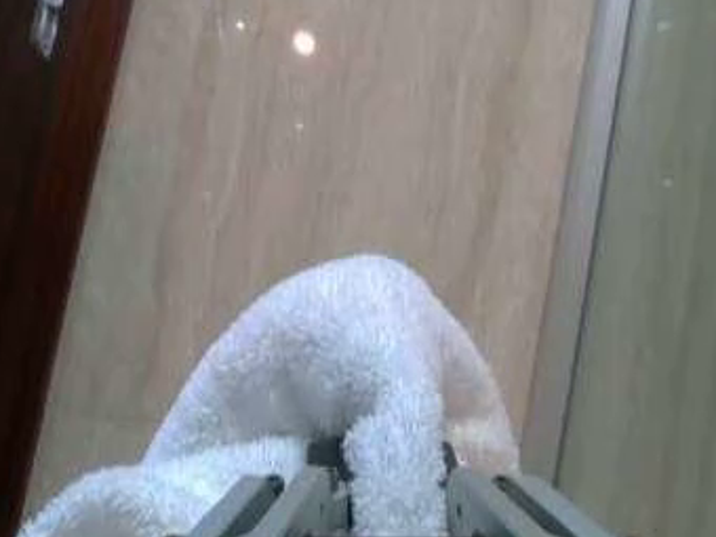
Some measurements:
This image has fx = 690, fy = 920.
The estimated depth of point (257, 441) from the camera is 8.5 in.
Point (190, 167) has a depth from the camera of 29.2 in.
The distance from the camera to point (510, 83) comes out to 30.8 in.
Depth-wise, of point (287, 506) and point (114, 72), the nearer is point (287, 506).
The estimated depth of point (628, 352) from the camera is 29.9 in.
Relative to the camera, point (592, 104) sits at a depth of 30.3 in.
